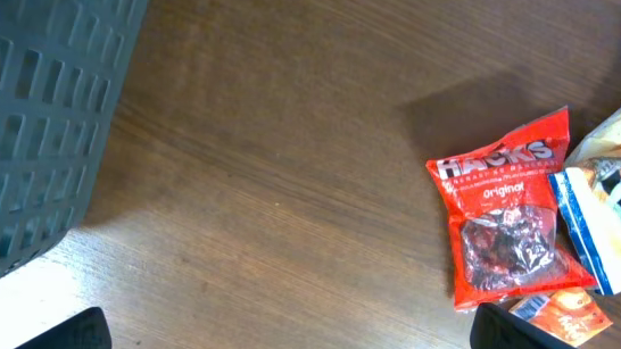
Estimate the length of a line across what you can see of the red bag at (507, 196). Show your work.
Actual span ≈ 13.1 cm
Endpoints: (497, 141), (525, 293)
Apparent span = √((525 − 497)² + (293 − 141)²) = 155 px
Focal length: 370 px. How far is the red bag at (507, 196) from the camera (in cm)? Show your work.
Depth = focal length × actual span / apparent span = 370 × 13.1 / 155 = 31.3 cm
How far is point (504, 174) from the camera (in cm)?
29.7
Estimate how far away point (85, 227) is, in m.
0.360
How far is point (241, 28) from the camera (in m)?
0.337
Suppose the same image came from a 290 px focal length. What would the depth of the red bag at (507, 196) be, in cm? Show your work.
Depth = focal length × actual span / apparent span = 290 × 13.1 / 155 = 24.5 cm
